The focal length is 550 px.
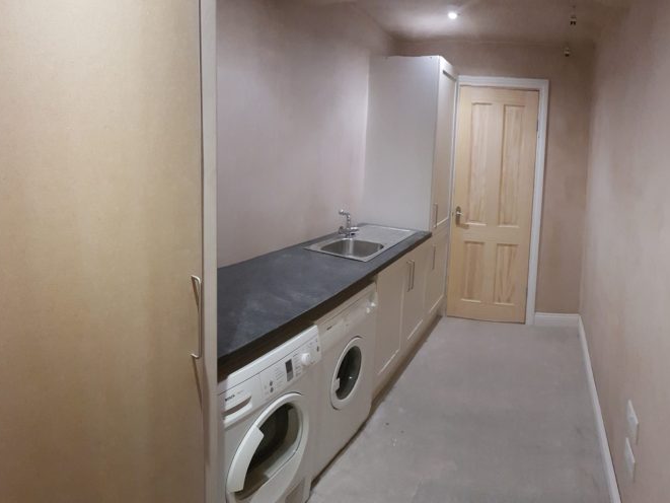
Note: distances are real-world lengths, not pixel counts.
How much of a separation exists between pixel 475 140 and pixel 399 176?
1051mm

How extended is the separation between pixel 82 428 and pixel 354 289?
1.54 meters

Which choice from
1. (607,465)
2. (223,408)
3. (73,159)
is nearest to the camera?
(73,159)

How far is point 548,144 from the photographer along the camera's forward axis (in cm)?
461

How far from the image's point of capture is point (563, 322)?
4803mm

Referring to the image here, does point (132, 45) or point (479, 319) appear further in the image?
point (479, 319)

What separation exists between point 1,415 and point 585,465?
8.34 ft

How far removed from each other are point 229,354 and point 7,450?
722 mm

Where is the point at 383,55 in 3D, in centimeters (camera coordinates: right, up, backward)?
(39, 155, -433)

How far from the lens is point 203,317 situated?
4.57 ft

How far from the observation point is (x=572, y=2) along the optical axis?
10.5 feet

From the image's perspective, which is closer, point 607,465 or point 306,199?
point 607,465

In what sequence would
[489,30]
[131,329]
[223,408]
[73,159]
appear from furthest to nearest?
[489,30], [223,408], [131,329], [73,159]

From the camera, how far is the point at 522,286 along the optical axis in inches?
190

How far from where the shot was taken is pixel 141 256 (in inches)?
45.7

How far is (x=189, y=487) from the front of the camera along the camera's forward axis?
145 cm

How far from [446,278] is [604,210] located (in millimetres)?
1817

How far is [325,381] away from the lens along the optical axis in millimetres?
2254

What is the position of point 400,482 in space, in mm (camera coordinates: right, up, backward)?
(296, -1034, -2460)

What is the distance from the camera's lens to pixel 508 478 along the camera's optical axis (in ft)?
8.20

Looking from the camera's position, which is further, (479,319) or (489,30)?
(479,319)

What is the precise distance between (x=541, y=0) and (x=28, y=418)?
3.36 metres

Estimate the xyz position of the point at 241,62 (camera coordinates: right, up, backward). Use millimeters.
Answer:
(-431, 877, -2563)
